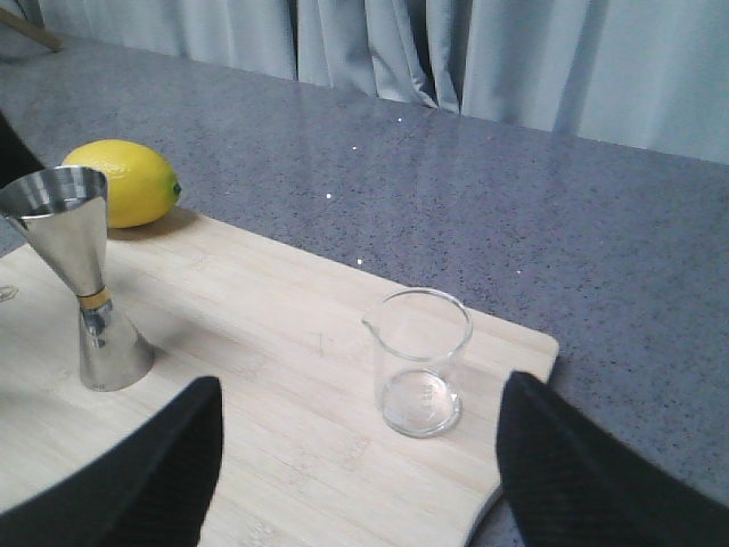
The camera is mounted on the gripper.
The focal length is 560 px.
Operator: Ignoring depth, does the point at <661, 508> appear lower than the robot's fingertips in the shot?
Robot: yes
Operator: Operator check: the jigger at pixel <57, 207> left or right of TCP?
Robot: left
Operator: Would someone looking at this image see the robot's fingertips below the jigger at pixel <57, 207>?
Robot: yes
